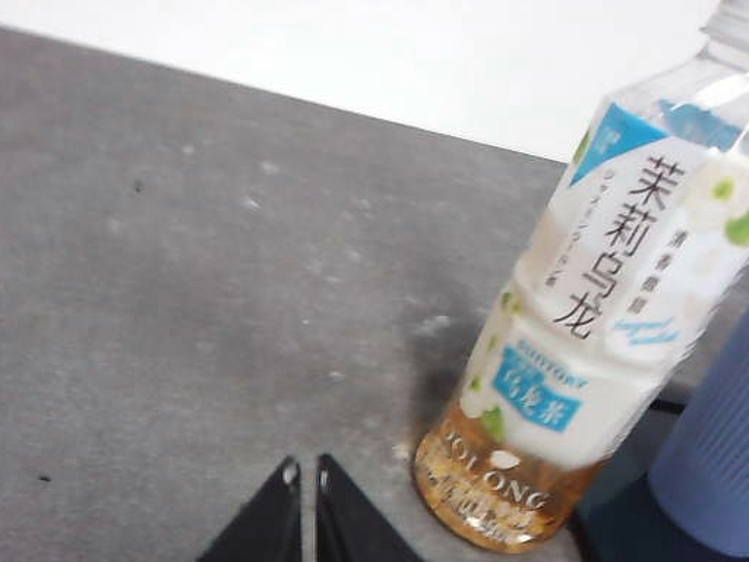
Which direction, right or left, would you tug the white cap at (739,22) to get it farther from the middle of the image? right
With x increasing rightward, is the step dx from the bottle at (654,220) to the image centre positive? no
Suppose a camera move to centre the white cap at (739,22) is too small. Which side of centre will the white cap at (739,22) still be on, right or left? right
